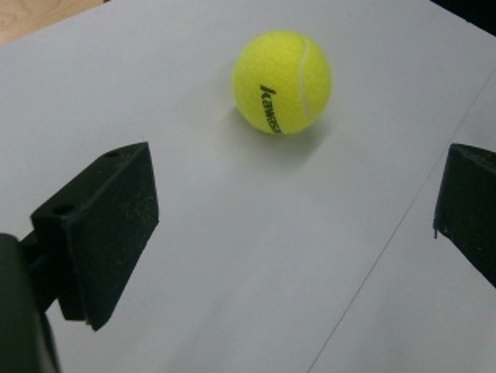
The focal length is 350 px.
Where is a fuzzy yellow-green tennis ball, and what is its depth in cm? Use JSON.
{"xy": [280, 71], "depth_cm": 20.3}
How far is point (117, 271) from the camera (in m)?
0.080
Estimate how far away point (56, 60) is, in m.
0.252
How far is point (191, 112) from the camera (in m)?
0.249
